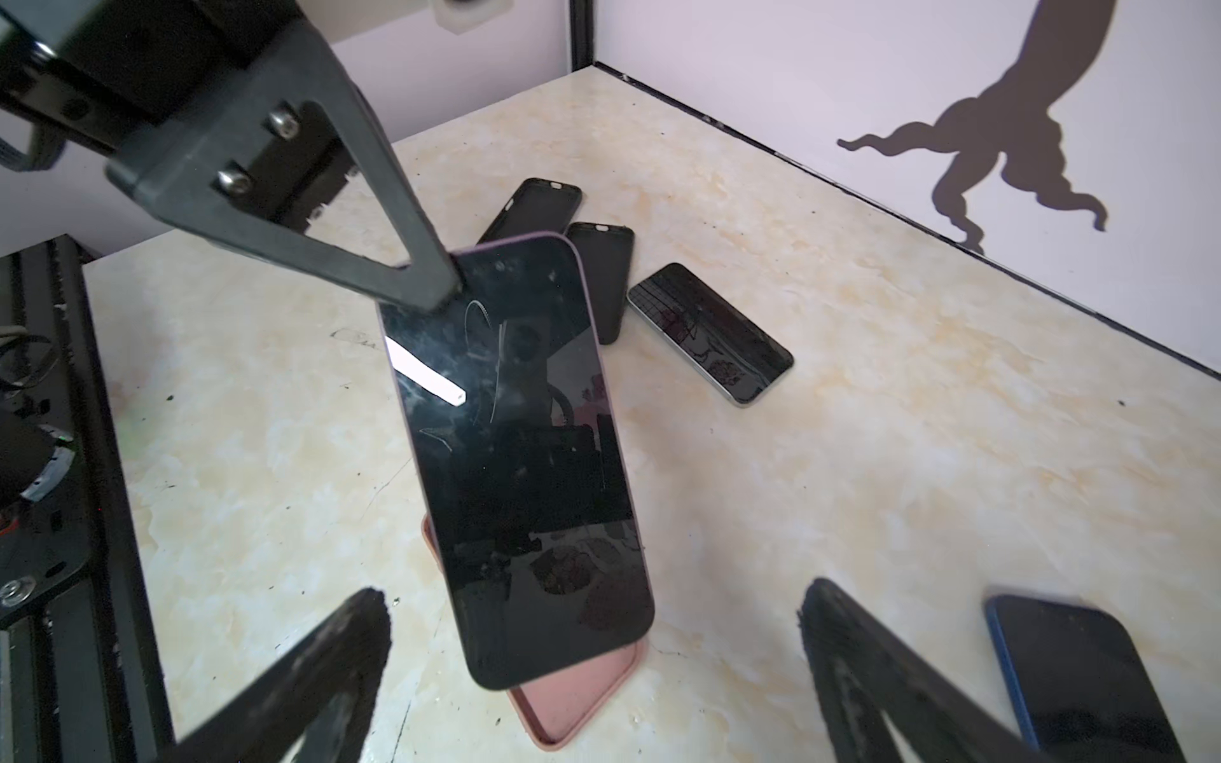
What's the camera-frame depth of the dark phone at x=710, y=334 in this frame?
~37.2 cm
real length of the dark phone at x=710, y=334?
~14.5 cm
